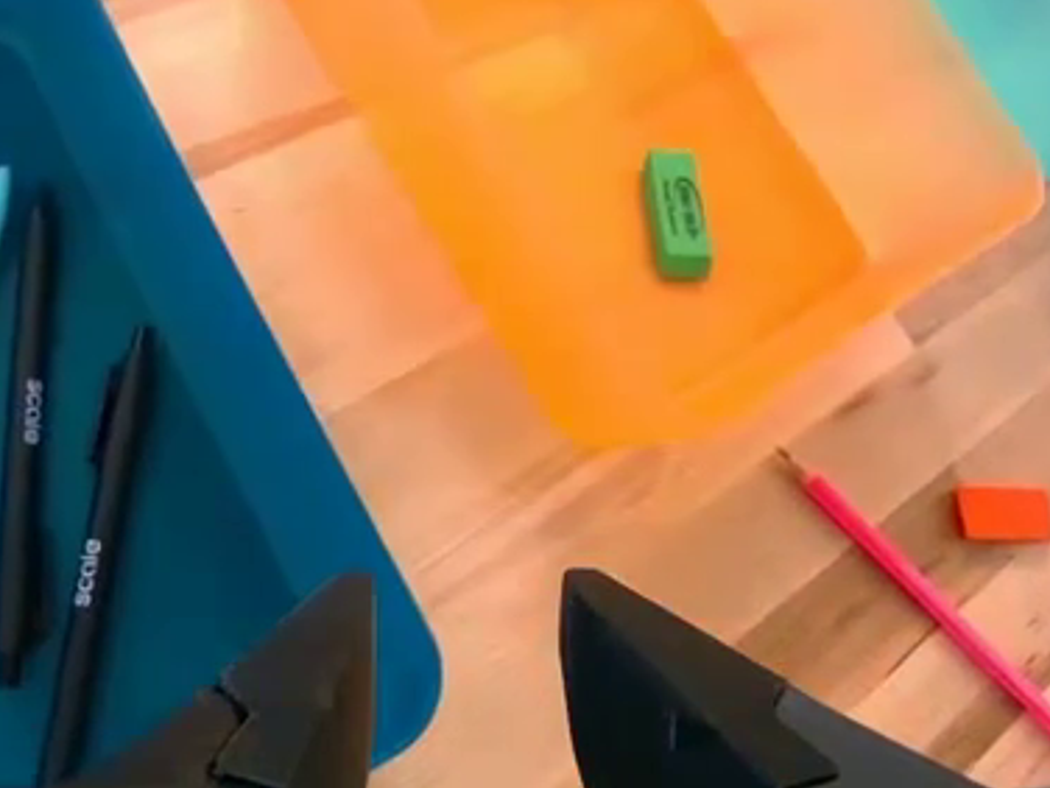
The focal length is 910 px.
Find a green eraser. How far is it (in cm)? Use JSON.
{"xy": [682, 213], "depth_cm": 33.5}
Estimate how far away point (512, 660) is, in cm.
28.4
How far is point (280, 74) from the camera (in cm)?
31.1
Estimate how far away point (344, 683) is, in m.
0.08
